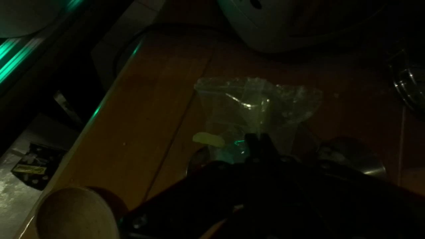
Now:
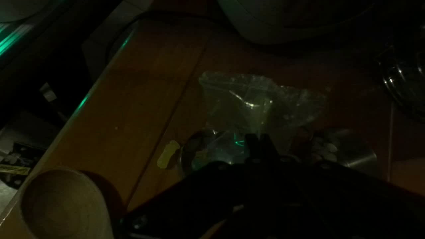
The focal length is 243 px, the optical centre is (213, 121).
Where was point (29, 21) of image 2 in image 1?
[40, 34]
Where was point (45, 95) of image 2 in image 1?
[58, 100]
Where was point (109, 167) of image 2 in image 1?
[118, 182]
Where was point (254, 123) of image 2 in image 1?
moved
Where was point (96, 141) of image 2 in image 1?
[105, 157]
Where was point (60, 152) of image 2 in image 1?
[71, 169]
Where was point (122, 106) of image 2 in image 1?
[130, 121]
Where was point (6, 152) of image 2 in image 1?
[23, 152]
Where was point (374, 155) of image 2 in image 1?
[383, 168]
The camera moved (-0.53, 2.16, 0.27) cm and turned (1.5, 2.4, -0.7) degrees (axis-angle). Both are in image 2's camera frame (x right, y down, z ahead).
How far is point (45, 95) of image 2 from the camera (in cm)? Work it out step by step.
Match in image 1: (58, 100)
Lens distortion: small
With the camera's turn undone = (58, 100) rotated by (-1.5, -2.4, 0.7) degrees = (44, 104)
Parallax in y = 104 - 95 = 9 px, too small to triangulate
Depth by eye ≈ 56.0 cm
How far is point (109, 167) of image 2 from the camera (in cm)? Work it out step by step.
Match in image 1: (118, 182)
Lens distortion: small
With the camera's turn undone = (118, 182) rotated by (-1.5, -2.4, 0.7) degrees = (105, 189)
Parallax in y = 189 - 167 = 22 px
Pixels from centre = 189 - 121 = 68 px
Depth = (focal length · move down - pixels from centre · move ahead) / parallax = (243 · 2.16 - 68 · 0.27) / 22 = (524.88 - 18.36) / 22 = 506.52 / 22 = 23.0 cm
